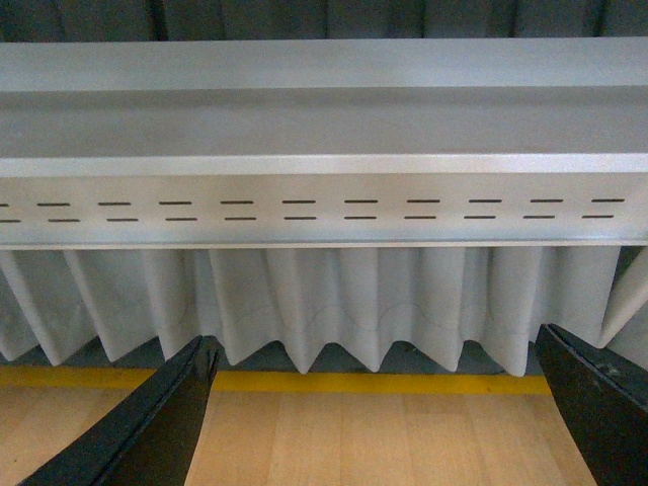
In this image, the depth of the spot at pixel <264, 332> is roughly 82.0 centimeters.
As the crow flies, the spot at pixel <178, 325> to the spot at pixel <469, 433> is 56.9 centimeters.
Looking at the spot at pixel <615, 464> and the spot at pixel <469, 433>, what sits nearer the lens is the spot at pixel <615, 464>.
